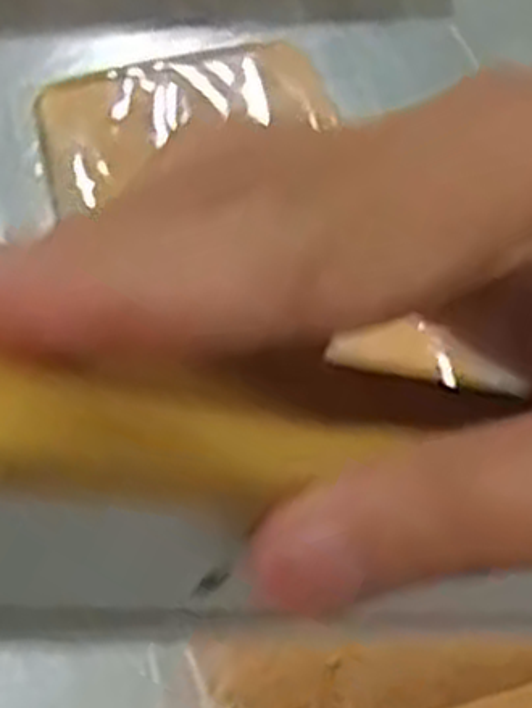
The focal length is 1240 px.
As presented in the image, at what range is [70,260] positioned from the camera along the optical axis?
142 mm

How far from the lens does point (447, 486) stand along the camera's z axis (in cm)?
15.9

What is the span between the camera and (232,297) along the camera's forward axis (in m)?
0.144

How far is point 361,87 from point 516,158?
631mm

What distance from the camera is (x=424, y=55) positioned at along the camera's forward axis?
30.66 inches

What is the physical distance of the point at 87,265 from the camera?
0.142 metres

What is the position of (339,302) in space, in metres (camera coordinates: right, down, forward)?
(0.009, -0.006, 0.146)

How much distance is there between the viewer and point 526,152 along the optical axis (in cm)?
14.8

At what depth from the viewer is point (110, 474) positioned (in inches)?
5.74

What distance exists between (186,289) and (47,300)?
1.6 cm

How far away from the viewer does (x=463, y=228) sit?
14.6cm

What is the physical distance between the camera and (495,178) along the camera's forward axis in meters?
0.146

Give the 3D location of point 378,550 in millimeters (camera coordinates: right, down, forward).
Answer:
(15, 26, 160)

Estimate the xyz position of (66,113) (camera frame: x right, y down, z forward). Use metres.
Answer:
(-0.089, -0.108, 0.573)
